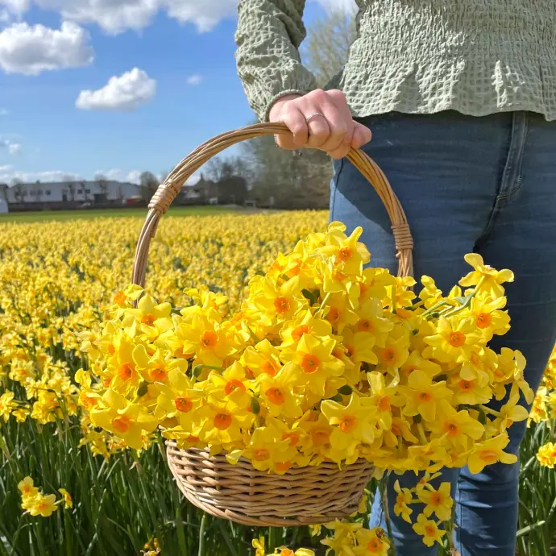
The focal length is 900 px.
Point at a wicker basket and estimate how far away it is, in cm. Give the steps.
Position in the image: (242, 478)
Edges: (259, 126), (271, 523)
Apparent size = √((271 - 259)² + (523 - 126)²) = 397 px
Actual size ≈ 41.0 cm
Distance from the camera = focal length · actual size / apparent size = 900 · 41.0 / 397 = 92.9 cm
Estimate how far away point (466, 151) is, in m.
1.167
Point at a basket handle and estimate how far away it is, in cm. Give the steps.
Position in the image: (246, 134)
Edges: (156, 190), (400, 205)
Apparent size = √((400 - 156)² + (205 - 190)²) = 244 px
Actual size ≈ 29.7 cm
Distance from the camera = focal length · actual size / apparent size = 900 · 29.7 / 244 = 109.5 cm
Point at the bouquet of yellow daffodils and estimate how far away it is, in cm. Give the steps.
Position in the image: (315, 367)
Edges: (80, 371), (524, 364)
Apparent size = √((524 - 80)² + (371 - 364)²) = 444 px
Actual size ≈ 43.3 cm
Distance from the camera = focal length · actual size / apparent size = 900 · 43.3 / 444 = 87.8 cm
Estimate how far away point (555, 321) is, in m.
1.260
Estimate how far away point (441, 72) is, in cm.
116.5
